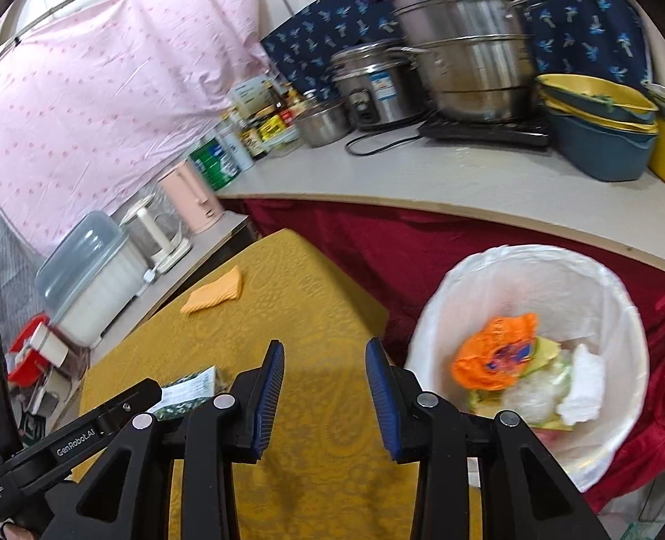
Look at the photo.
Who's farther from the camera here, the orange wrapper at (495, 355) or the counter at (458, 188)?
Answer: The counter
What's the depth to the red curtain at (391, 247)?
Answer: Around 67.5 cm
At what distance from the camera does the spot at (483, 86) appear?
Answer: Around 36.3 cm
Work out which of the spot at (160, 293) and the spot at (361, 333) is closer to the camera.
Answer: The spot at (361, 333)
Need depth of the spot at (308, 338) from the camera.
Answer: Around 32.9 cm
